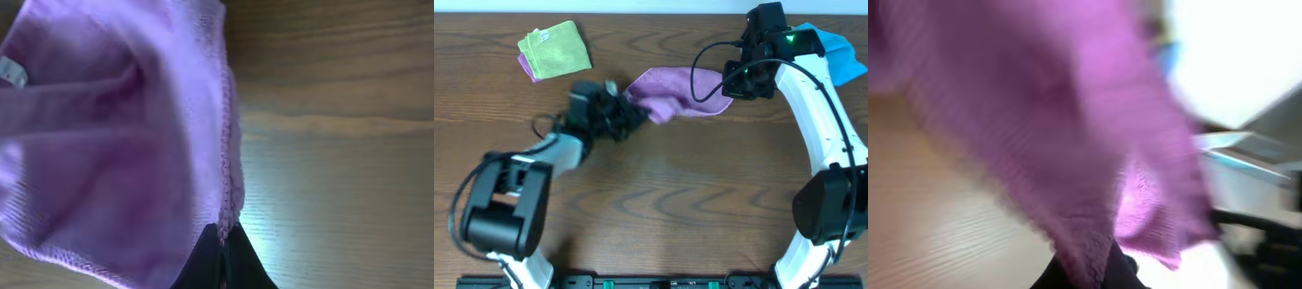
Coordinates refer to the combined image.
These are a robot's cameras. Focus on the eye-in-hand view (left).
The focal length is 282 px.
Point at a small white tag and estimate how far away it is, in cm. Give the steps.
Location: (7, 70)
Opposite edges: (7, 81), (18, 63)
Size in the image = sqrt((18 - 7)^2 + (81 - 63)^2) = 21 px
Real size ≈ 2.1 cm
Depth = focal length * real size / size in the image = 282 * 2.1 / 21 = 28.2 cm
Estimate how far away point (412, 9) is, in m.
0.198
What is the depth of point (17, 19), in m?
0.259
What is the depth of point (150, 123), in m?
0.253
